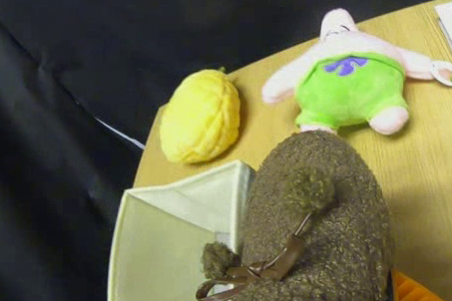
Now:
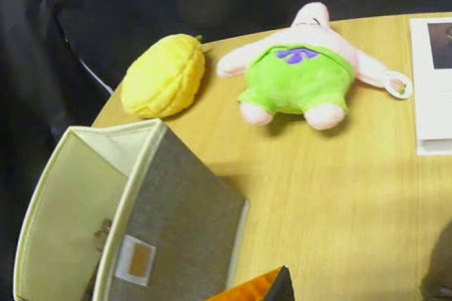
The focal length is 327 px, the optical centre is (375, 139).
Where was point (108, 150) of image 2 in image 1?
[177, 205]
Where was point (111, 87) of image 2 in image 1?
[140, 140]
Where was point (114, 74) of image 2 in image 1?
[139, 126]
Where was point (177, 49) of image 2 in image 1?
[207, 86]
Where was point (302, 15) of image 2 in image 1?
[328, 24]
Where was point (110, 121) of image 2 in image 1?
[158, 175]
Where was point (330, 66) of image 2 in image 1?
[383, 69]
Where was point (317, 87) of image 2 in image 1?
[377, 92]
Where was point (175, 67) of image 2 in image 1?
[212, 105]
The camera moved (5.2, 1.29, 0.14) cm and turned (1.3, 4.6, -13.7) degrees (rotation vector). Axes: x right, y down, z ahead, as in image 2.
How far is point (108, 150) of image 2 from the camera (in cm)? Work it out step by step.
In image 1: (177, 205)
Lens distortion: too large to triangulate
Estimated depth: about 27.7 cm
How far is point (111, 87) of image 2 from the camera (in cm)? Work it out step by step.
In image 1: (140, 140)
Lens distortion: too large to triangulate
Estimated depth: about 83.9 cm
